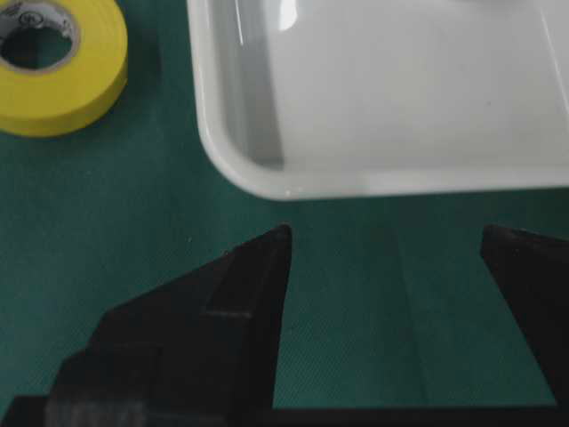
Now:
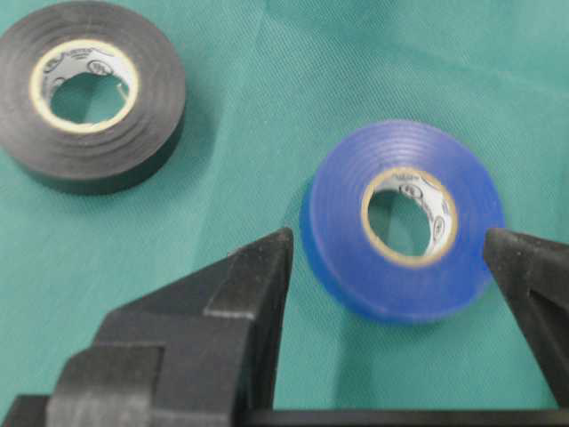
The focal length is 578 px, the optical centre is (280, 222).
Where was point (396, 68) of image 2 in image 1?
out of view
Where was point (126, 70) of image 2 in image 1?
out of view
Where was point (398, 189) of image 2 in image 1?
out of view
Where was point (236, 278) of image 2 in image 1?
on the gripper
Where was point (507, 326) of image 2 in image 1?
out of view
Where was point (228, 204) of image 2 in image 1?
out of view
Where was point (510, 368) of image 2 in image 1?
out of view
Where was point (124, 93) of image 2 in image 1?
out of view
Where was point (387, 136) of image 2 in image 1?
out of view
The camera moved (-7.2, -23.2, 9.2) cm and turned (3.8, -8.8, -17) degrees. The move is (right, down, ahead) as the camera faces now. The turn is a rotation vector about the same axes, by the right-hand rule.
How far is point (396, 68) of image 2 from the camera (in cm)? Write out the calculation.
In image 1: out of view, so can't triangulate
Depth by eye: about 24.5 cm
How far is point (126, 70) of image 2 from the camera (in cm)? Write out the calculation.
In image 1: out of view, so can't triangulate
Depth by eye: about 20.8 cm
